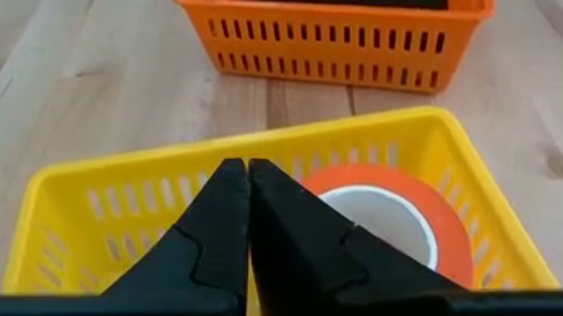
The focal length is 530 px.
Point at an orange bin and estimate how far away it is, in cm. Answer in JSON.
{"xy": [344, 44], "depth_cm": 25.8}
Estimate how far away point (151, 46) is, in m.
0.344
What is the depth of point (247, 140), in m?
0.186
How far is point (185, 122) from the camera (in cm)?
28.4
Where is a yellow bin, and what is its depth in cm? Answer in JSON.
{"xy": [106, 203], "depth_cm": 19.7}
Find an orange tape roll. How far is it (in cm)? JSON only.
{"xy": [373, 195], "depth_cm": 16.5}
